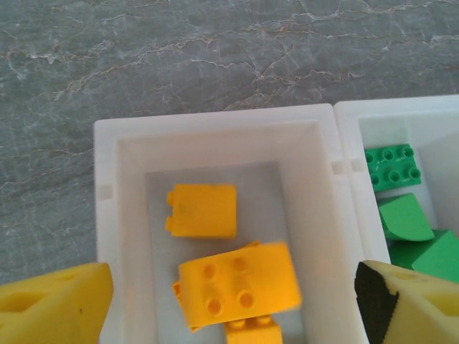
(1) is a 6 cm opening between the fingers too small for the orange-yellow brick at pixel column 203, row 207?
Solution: nope
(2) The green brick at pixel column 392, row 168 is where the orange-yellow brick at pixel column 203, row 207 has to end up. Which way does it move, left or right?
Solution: right
